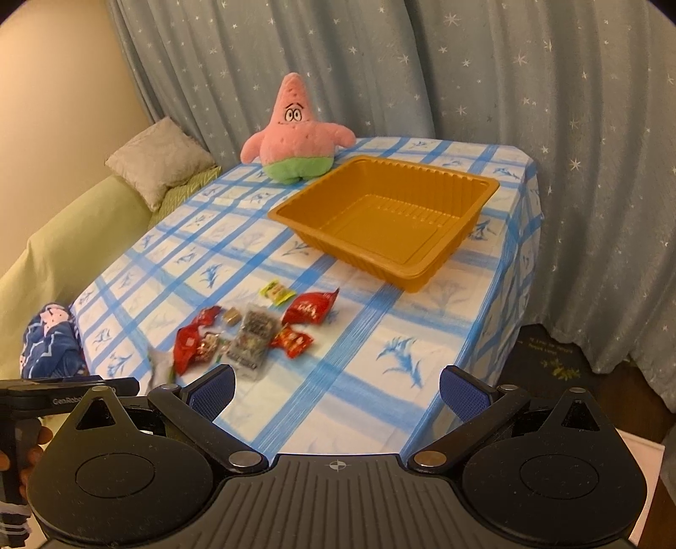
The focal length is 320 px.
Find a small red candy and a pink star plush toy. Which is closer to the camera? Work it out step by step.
Small red candy: at (311, 307), depth ≈ 34.5 cm
Pink star plush toy: at (294, 147), depth ≈ 60.0 cm
Depths: 34.5 < 60.0
Closer to the camera: small red candy
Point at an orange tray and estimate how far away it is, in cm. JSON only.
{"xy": [393, 220], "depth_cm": 47.6}
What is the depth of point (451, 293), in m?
0.348
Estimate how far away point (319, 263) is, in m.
0.453
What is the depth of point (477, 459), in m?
0.054
